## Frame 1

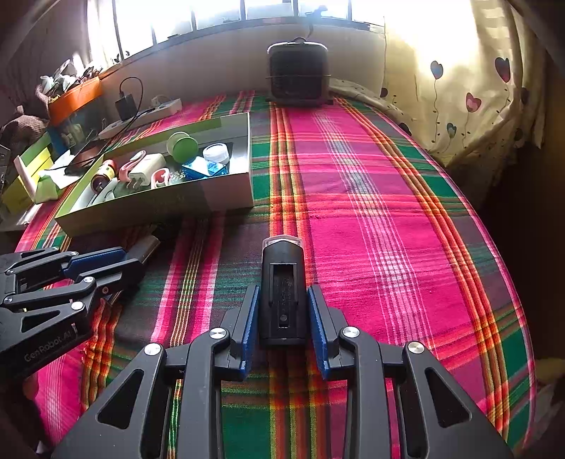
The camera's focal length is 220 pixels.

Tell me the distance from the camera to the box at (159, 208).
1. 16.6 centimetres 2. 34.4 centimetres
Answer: 1.
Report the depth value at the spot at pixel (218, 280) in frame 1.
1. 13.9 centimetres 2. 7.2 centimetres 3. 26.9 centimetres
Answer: 1.
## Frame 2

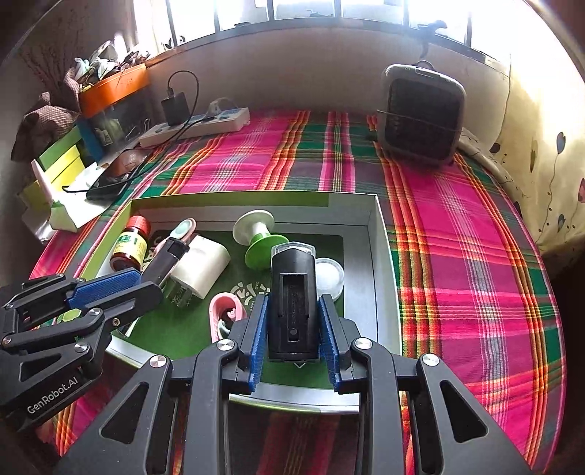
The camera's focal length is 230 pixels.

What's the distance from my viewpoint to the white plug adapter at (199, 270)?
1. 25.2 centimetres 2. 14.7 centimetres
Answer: 2.
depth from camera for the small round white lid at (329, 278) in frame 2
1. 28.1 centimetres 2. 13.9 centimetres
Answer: 2.
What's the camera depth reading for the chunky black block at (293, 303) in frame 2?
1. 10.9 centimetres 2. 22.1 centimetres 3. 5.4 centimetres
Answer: 1.
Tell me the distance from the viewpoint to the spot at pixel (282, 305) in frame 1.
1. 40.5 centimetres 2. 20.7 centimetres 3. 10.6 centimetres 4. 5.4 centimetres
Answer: 3.
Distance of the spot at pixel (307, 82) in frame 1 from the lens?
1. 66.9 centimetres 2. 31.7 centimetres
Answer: 2.
